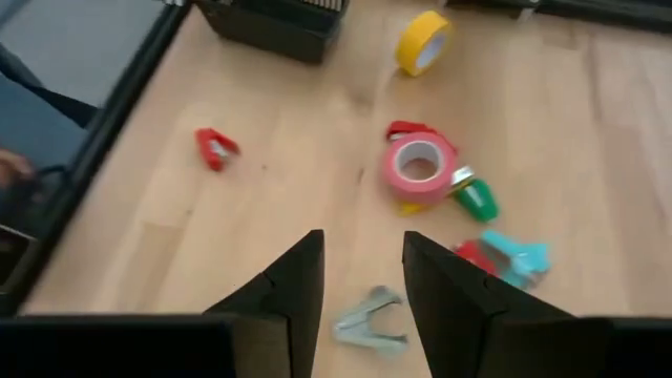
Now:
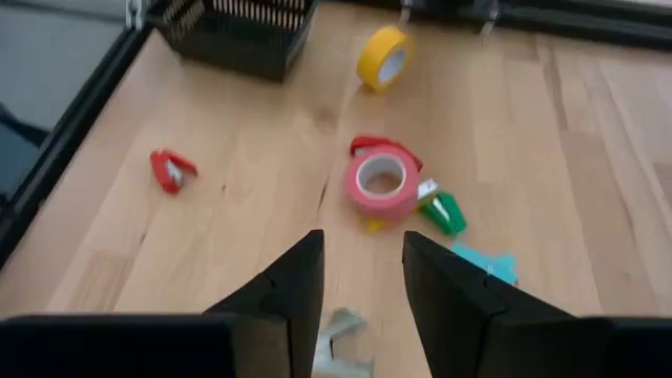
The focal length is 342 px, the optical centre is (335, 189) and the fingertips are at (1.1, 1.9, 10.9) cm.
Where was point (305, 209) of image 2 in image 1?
[341, 191]
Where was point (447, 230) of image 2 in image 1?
[479, 217]
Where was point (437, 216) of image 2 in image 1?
[469, 203]
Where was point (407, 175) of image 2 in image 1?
[444, 162]
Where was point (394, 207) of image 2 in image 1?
[429, 192]
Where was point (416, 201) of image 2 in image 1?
[450, 187]
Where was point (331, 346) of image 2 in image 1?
[368, 319]
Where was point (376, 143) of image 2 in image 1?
[413, 129]
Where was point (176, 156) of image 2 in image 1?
[220, 136]
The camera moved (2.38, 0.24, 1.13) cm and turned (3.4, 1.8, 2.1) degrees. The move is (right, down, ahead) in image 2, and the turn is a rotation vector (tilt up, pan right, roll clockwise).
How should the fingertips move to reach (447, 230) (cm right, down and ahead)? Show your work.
In image 1: (479, 217)
Lens distortion: small
Without the rotation = (479, 217) rotated by (-3.4, -1.8, -2.1) degrees = (469, 232)
Parallax in x = 469 - 447 = 22 px
Pixels from centre = 469 - 335 = 134 px
Depth = (focal length × move right - pixels from centre × move ahead) / parallax = (342 × 2.38 - 134 × 1.13) / 22 = (813.96 - 151.42) / 22 = 662.54 / 22 = 30.1 cm
Right of the camera = (x - centre x) × depth / focal length = (447 - 335) × 30.1 / 342 = 9.9 cm
Down from the camera = (y - centre y) × depth / focal length = (230 - 189) × 30.1 / 342 = 3.6 cm
Offset = (right, down, depth) - fingertips = (9.9, 3.6, 30.1) - (1.1, 1.9, 10.9) = (8.8, 1.7, 19.2) cm
If I closed now, would that point be between the fingertips? no
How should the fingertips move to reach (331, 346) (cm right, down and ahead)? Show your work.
In image 1: (368, 319)
Lens distortion: small
Without the rotation = (368, 319) rotated by (-3.4, -1.8, -2.1) degrees = (363, 341)
Parallax in x = 363 - 331 = 32 px
Pixels from centre = 363 - 335 = 28 px
Depth = (focal length × move right - pixels from centre × move ahead) / parallax = (342 × 2.38 - 28 × 1.13) / 32 = (813.96 - 31.64) / 32 = 782.32 / 32 = 24.4 cm
Right of the camera = (x - centre x) × depth / focal length = (331 - 335) × 24.4 / 342 = -0.3 cm
Down from the camera = (y - centre y) × depth / focal length = (346 - 189) × 24.4 / 342 = 11.2 cm
Offset = (right, down, depth) - fingertips = (-0.3, 11.2, 24.4) - (1.1, 1.9, 10.9) = (-1.4, 9.3, 13.5) cm
If I closed now, would that point be between the fingertips? no
